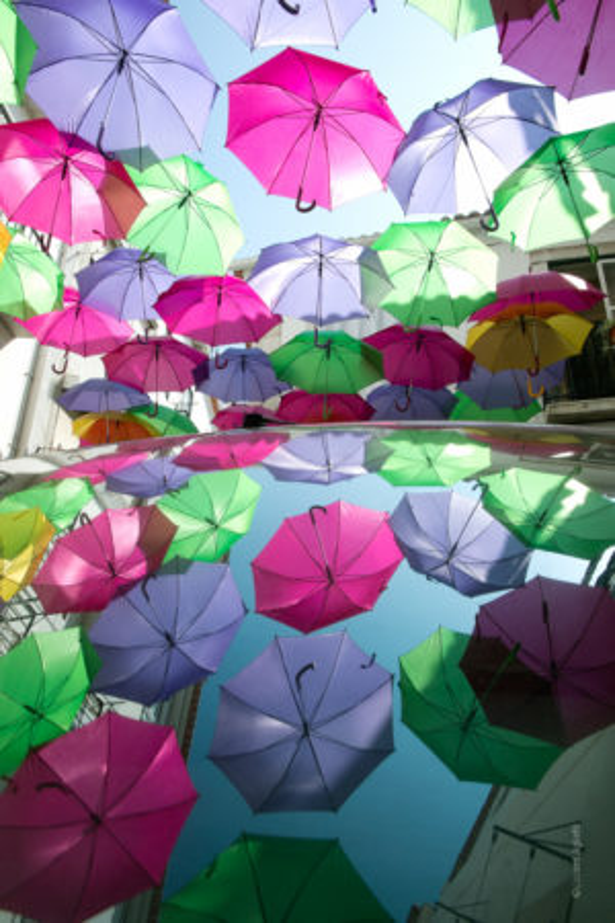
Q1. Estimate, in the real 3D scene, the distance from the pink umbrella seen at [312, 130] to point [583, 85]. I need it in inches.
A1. Close to 56.2in.

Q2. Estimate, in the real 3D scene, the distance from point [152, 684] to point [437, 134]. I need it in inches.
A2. Close to 197.0in.

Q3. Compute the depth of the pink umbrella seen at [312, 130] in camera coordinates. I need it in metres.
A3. It's roughly 4.952m from the lens.

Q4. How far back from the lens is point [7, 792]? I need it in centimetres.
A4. Depth: 63.2cm.

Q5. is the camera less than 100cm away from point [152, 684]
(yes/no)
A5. yes

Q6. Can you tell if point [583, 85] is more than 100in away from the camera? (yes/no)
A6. yes

